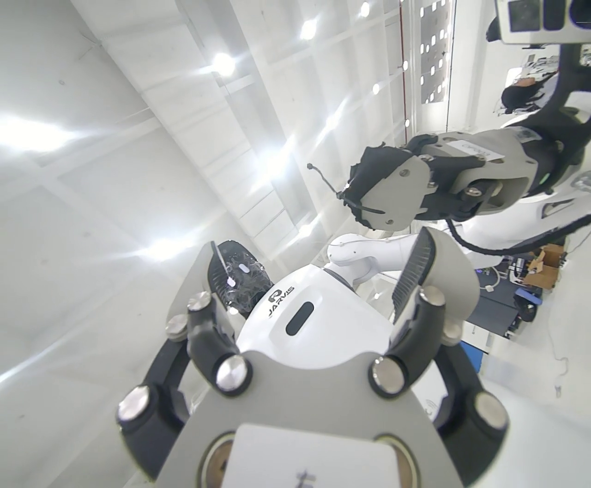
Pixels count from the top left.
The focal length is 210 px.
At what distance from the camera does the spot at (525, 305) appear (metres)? approx. 3.69 m
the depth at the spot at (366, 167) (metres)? approx. 0.13 m
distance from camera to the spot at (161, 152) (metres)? approx. 2.96 m
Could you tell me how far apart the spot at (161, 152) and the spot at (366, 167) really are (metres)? approx. 3.75 m
